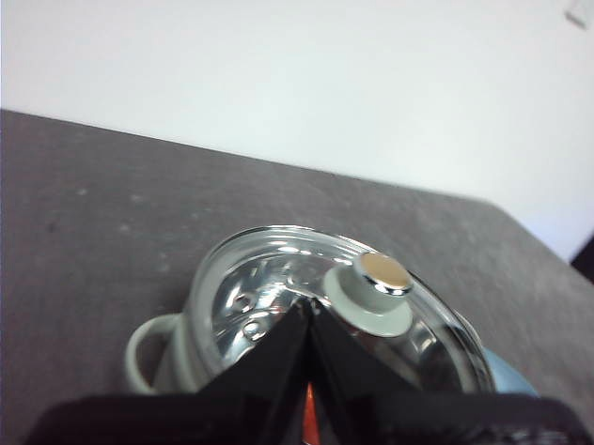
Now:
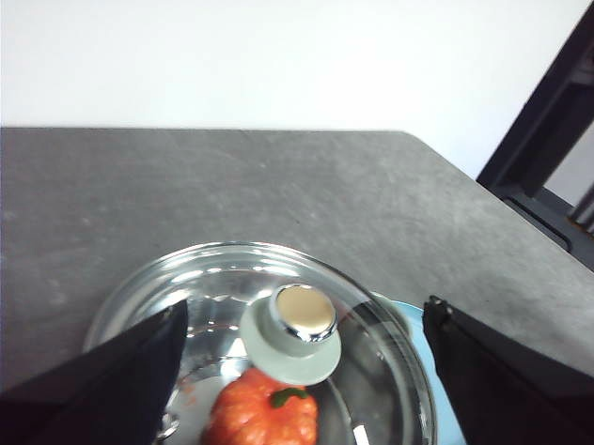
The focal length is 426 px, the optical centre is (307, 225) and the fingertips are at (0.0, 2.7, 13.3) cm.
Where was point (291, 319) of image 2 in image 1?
[372, 275]
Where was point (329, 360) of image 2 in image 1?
[397, 324]
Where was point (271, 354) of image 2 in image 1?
[350, 305]
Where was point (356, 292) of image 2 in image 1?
[428, 297]
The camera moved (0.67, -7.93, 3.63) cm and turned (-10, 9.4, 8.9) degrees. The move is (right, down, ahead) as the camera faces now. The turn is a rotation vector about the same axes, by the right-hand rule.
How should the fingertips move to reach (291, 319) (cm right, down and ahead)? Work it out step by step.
Match in image 1: (372, 275)
Lens distortion: small
Corrected for the turn = (372, 275) rotated by (10, -9.4, -8.9) degrees = (303, 195)
Disparity in y = 195 - 319 = -124 px
Pixels from centre = 195 - 225 = -30 px
Depth = (focal length × move down - pixels from centre × move ahead) / disparity = (426 × (-7.93) - (-30) × 3.63) / (-124) = (-3378.18 - (-108.9)) / (-124) = -3269.28 / (-124) = 26.4 cm
Right of the camera = (x - centre x) × depth / focal length = (291 - 307) × 26.4 / 426 = -1.0 cm
Down from the camera = (y - centre y) × depth / focal length = (319 - 225) × 26.4 / 426 = 5.8 cm
From the fingertips = (right, down, depth) - fingertips = (-1.0, 5.8, 26.4) - (0.0, 2.7, 13.3) = (-1.0, 3.1, 13.1) cm
Between the fingers? no
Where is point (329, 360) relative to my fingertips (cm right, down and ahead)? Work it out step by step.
Match in image 1: (397, 324)
Lens distortion: small
Corrected for the turn = (397, 324) rotated by (10, -9.4, -8.9) degrees = (333, 238)
Disparity in y = 238 - 360 = -122 px
Pixels from centre = 238 - 225 = 13 px
Depth = (focal length × move down - pixels from centre × move ahead) / disparity = (426 × (-7.93) - 13 × 3.63) / (-122) = (-3378.18 - 47.19) / (-122) = -3425.37 / (-122) = 28.1 cm
Right of the camera = (x - centre x) × depth / focal length = (329 - 307) × 28.1 / 426 = 1.5 cm
Down from the camera = (y - centre y) × depth / focal length = (360 - 225) × 28.1 / 426 = 8.9 cm
From the fingertips = (right, down, depth) - fingertips = (1.5, 8.9, 28.1) - (0.0, 2.7, 13.3) = (1.5, 6.2, 14.8) cm
Between the fingers? no
